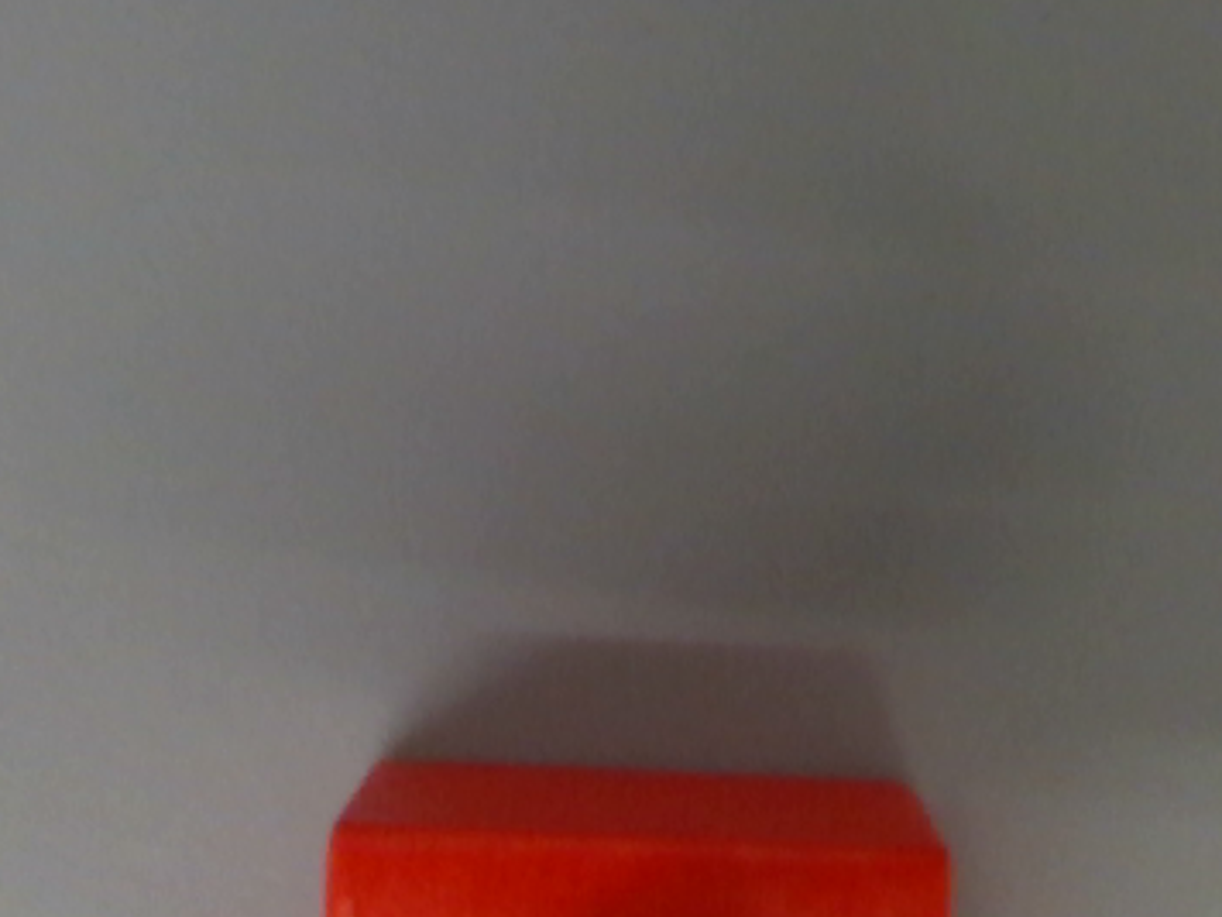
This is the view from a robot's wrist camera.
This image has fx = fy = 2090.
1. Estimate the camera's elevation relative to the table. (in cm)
16.2 cm
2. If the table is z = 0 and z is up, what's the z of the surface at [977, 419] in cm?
0.0 cm
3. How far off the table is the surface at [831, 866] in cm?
1.8 cm
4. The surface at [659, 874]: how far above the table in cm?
1.9 cm
